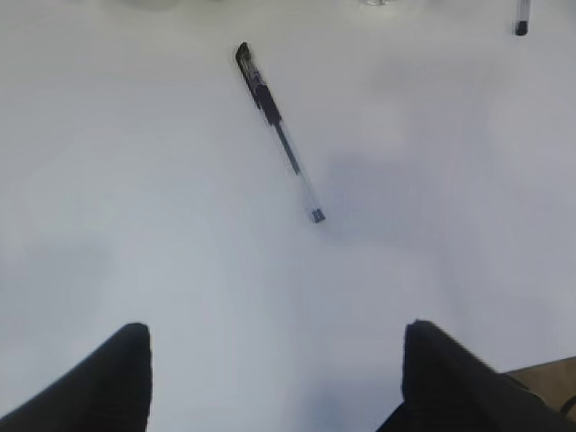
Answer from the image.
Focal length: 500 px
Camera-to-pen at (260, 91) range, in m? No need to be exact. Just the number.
0.38
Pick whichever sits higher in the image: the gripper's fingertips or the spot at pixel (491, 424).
the gripper's fingertips
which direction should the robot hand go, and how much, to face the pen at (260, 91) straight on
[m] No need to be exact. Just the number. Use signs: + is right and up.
(-0.01, 0.03)
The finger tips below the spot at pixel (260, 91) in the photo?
yes
